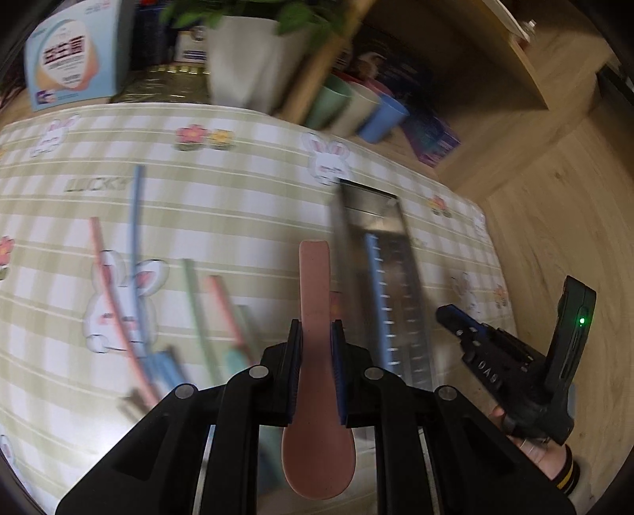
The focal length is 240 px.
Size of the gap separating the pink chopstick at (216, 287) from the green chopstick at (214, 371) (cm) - 0.9 centimetres
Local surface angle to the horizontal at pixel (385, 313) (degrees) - 4 deg
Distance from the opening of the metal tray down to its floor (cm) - 3.9 centimetres
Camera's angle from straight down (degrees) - 36 deg
